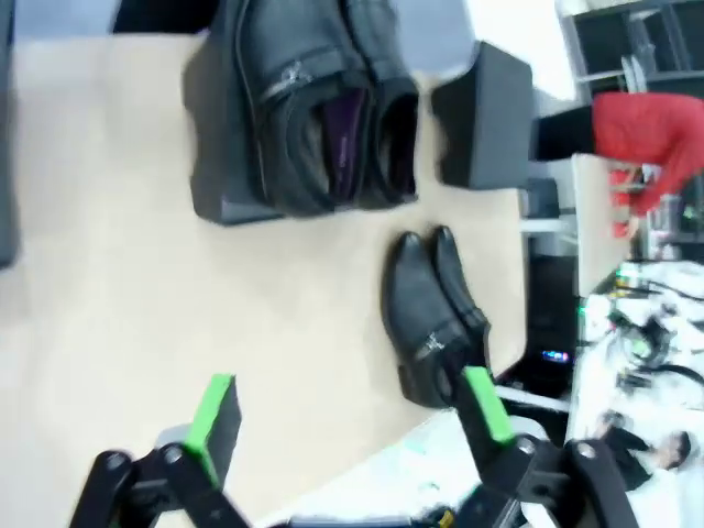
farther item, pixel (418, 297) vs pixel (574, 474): pixel (418, 297)
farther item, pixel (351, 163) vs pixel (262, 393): pixel (262, 393)
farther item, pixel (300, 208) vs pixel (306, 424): pixel (306, 424)
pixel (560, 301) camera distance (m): 1.63
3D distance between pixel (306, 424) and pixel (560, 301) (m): 1.51
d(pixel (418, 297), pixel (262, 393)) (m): 0.25
